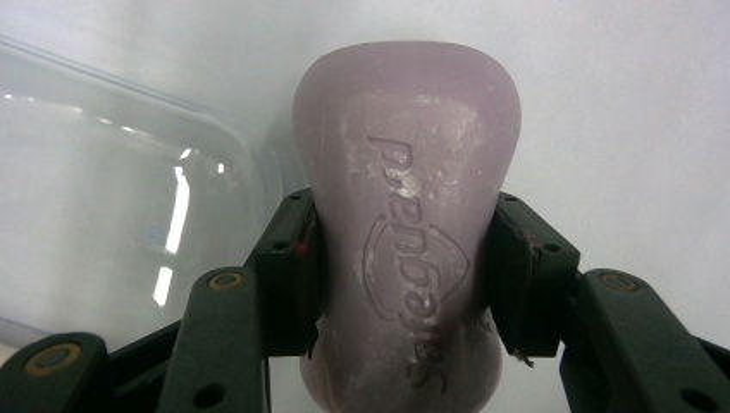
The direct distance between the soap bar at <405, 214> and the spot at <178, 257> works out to 3.9 inches.
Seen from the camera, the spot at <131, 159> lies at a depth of 4.9 inches.
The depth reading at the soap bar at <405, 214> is 2.7 inches.
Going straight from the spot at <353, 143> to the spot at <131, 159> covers 3.7 inches.
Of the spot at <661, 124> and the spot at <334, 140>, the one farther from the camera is the spot at <661, 124>.
